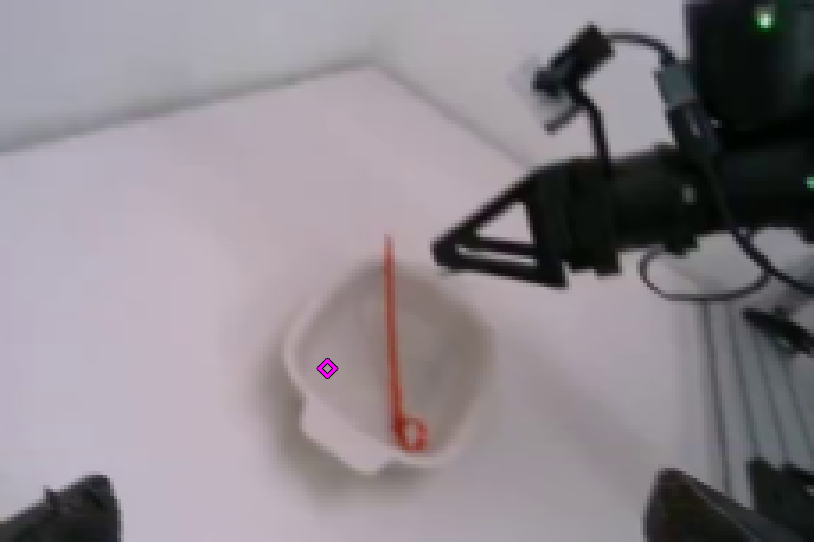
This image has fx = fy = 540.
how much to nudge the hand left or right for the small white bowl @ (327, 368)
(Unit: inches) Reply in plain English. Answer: About 1.6 inches to the left, I think.
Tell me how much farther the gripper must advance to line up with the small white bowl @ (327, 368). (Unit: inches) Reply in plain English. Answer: Roughly 10.9 inches ahead of the tips.
